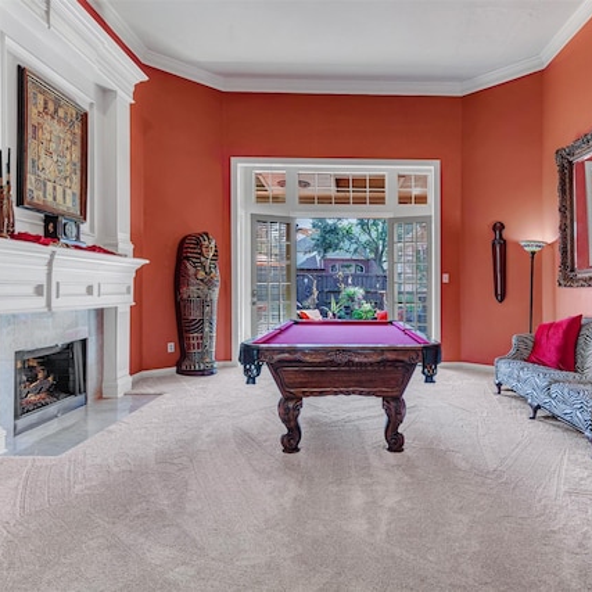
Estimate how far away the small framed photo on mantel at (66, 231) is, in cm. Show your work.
Endpoints: (43, 227), (81, 232)
Actual span ≈ 31.5 cm
Span in the image = √((81 − 43)² + (232 − 227)²) = 38 px
Focal length ≈ 470 px
Depth = focal length × actual span / span in the image = 470 × 31.5 / 38 = 389.6 cm
